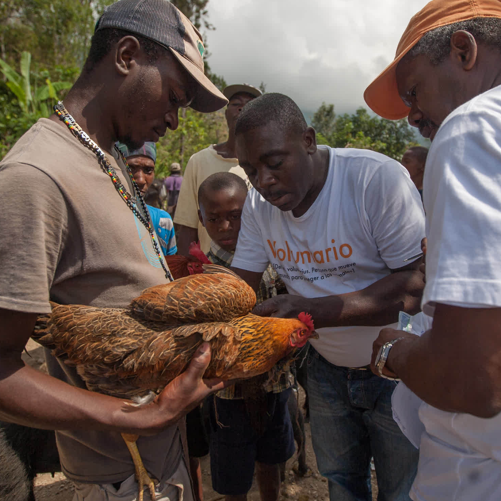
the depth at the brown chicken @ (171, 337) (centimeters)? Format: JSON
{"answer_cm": 84.9}
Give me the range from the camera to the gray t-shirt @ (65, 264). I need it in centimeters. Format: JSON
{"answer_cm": 74.8}
